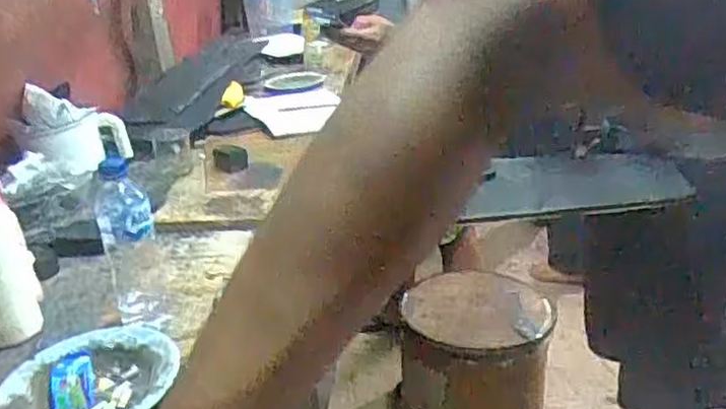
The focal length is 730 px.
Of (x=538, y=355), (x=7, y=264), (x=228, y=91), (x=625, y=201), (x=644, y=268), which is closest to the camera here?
(x=7, y=264)

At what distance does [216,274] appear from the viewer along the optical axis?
3.457ft

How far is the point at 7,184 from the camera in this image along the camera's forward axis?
1.223 meters

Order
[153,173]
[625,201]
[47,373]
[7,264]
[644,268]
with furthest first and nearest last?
[153,173] > [644,268] > [625,201] > [7,264] > [47,373]

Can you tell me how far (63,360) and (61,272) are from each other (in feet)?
0.975

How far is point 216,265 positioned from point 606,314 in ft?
2.321

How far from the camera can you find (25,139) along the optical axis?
59.23 inches

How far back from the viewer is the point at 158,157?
1481mm

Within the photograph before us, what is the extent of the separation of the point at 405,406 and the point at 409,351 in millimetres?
140

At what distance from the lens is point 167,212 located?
48.50 inches

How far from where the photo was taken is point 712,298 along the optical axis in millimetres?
1266

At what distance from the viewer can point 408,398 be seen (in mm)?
1670

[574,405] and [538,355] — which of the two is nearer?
[538,355]

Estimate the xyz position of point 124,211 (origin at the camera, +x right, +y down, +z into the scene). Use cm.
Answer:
(-29.3, 0.9, 88.3)

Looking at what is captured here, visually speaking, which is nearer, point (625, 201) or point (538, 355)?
point (625, 201)

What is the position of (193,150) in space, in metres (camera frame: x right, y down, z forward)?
(-0.347, -0.110, 1.472)

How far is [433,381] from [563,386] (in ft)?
1.847

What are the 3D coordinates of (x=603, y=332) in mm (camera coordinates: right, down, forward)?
(439, 234, 1342)

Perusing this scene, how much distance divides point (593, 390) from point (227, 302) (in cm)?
194.5

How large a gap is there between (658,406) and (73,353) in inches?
41.97

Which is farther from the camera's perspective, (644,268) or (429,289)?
(429,289)

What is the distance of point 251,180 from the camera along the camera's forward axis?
1441mm

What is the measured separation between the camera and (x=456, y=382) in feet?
5.468
